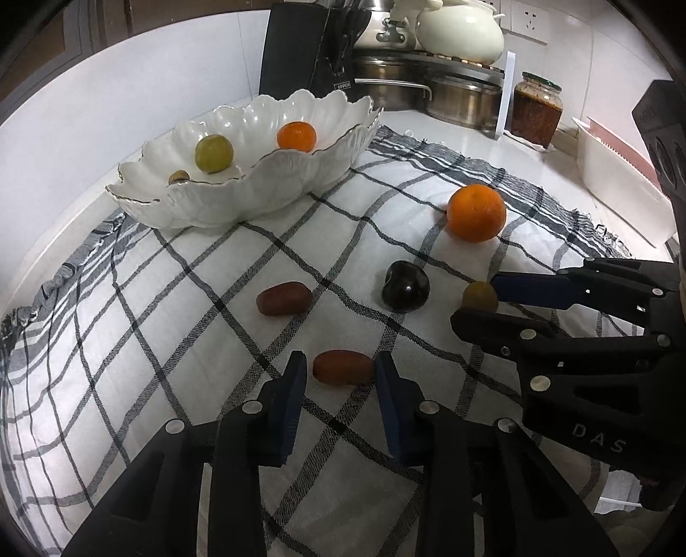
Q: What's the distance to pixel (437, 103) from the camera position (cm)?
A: 36.6 centimetres
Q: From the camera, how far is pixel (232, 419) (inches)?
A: 2.8 inches
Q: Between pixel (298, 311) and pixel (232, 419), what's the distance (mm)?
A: 84 millimetres
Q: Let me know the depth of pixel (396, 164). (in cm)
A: 26.0 centimetres
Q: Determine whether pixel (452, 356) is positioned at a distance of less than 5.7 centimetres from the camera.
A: No
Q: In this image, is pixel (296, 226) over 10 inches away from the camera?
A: No
